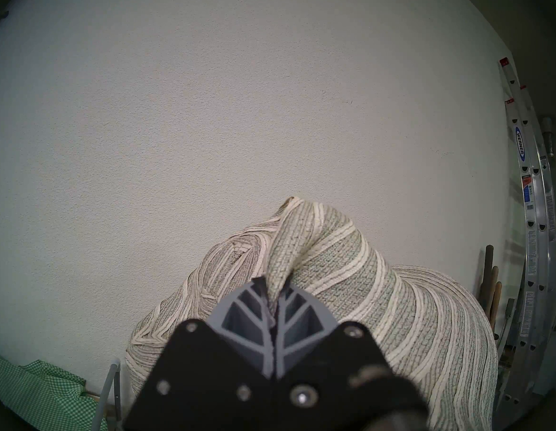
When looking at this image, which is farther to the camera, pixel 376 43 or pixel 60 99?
pixel 376 43

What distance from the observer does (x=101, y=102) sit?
42.2 centimetres

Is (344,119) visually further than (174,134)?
Yes

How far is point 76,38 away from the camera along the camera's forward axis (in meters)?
0.387

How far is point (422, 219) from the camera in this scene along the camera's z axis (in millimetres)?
761

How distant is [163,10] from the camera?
46.0 cm

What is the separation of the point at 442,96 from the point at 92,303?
130.3cm

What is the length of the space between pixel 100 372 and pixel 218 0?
37.25 inches

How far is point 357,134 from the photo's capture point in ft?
2.164

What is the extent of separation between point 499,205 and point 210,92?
138.6 cm

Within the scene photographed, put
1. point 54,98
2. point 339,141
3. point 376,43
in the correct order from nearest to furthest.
point 54,98 < point 339,141 < point 376,43

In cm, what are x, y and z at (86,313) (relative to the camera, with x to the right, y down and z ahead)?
(-40.2, 20.6, 41.1)

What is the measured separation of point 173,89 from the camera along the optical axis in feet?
1.571

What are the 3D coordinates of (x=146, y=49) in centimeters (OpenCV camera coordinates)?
(-29.4, -37.7, 45.2)

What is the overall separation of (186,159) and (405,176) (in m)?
0.662

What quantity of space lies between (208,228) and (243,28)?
51.5 centimetres

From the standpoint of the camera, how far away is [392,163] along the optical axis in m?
0.709

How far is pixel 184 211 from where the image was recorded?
0.490 meters

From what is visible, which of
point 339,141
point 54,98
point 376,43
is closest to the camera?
point 54,98

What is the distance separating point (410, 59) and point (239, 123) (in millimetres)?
716

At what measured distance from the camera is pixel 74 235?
1.337ft

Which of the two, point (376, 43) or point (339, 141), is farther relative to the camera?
point (376, 43)

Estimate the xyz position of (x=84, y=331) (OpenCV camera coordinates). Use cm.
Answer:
(-41.2, 24.8, 40.7)
